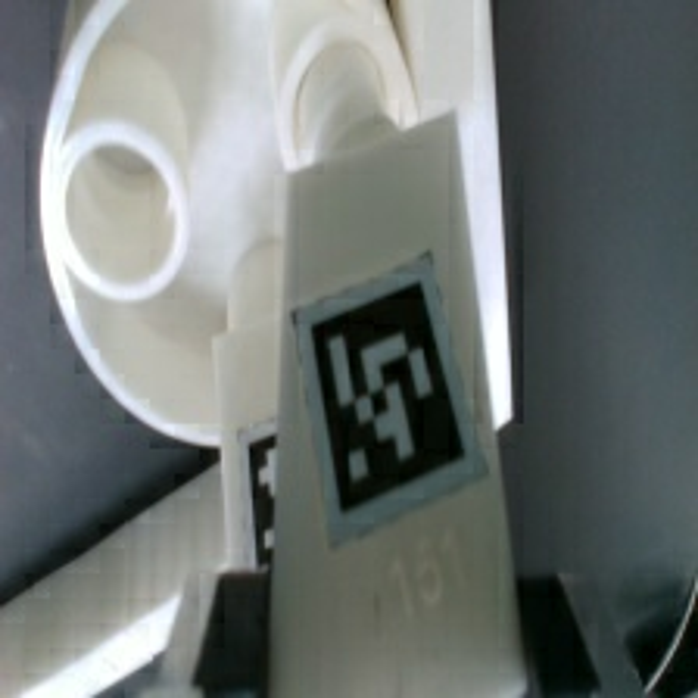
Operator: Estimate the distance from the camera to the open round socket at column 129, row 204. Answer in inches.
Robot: Roughly 5.7 in
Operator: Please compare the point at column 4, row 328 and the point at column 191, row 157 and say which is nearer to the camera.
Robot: The point at column 191, row 157
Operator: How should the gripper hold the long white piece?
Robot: Grip it firmly by its flat sides, without covering the printed tag.
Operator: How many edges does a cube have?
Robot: A cube has 12 edges.
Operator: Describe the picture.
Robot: A long white piece with a black-and-white tag and the number 151 sits between dark gripper jaws, with a rounded white part containing hollow tubes behind it on a dark surface.
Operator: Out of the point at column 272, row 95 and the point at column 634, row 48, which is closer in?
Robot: The point at column 272, row 95
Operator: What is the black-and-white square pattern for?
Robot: It is a printed marker that lets a camera identify an object and work out its position.
